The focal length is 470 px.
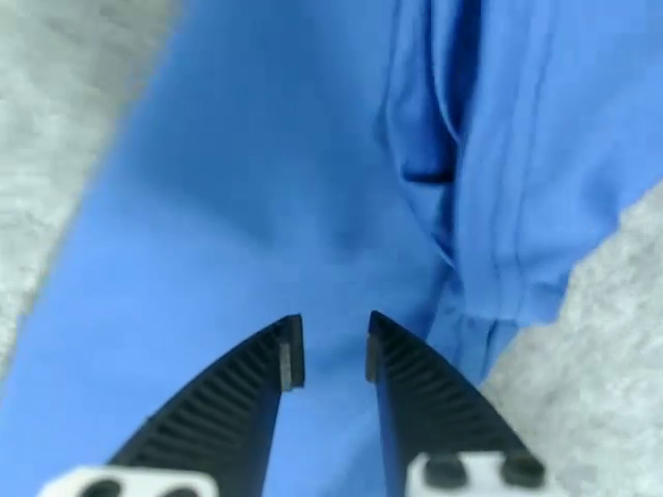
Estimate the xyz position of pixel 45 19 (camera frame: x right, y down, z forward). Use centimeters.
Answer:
(-7.4, -6.0, 12.1)

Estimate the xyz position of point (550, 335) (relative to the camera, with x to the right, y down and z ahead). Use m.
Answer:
(0.079, 0.031, 0.168)

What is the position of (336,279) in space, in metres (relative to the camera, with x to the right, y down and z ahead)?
(0.002, 0.010, 0.155)

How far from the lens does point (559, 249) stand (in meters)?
0.142

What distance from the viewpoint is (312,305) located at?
6.27 inches

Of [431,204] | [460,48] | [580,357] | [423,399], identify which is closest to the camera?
[423,399]

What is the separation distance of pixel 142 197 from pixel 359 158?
66mm

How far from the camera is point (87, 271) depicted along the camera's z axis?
0.151 metres

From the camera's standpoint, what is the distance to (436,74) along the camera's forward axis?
0.120m

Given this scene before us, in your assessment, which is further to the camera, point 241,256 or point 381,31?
point 241,256

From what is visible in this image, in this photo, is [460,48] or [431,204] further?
[431,204]

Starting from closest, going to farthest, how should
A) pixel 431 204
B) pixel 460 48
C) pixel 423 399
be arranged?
pixel 423 399 → pixel 460 48 → pixel 431 204

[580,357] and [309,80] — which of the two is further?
[580,357]

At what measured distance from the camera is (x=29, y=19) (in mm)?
121

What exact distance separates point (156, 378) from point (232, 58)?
114 millimetres

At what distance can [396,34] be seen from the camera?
12.4cm

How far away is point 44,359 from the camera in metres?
0.165

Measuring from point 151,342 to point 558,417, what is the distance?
0.520 feet

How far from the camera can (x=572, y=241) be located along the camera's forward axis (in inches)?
5.50

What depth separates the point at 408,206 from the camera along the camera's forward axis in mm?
145

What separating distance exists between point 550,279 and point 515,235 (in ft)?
0.075

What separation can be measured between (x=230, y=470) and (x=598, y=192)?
0.118 m

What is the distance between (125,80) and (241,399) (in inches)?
3.57
